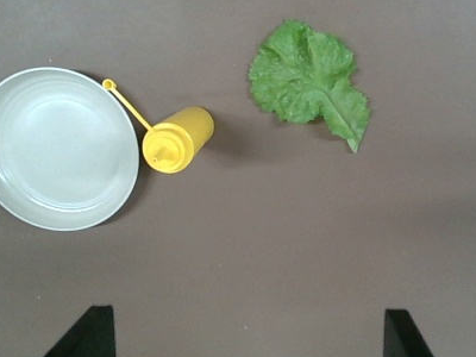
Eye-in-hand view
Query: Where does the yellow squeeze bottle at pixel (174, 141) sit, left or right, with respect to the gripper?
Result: The answer is left.
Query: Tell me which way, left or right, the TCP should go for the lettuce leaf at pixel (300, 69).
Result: I'm going with right.
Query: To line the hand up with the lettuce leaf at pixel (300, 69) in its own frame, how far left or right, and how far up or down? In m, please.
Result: It's 0.034 m to the right and 0.111 m up in the gripper's frame.
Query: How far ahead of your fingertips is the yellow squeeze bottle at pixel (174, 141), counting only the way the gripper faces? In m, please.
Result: The yellow squeeze bottle at pixel (174, 141): 0.252 m.
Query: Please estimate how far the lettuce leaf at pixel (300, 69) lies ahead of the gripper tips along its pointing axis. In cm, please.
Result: 38.5 cm ahead.
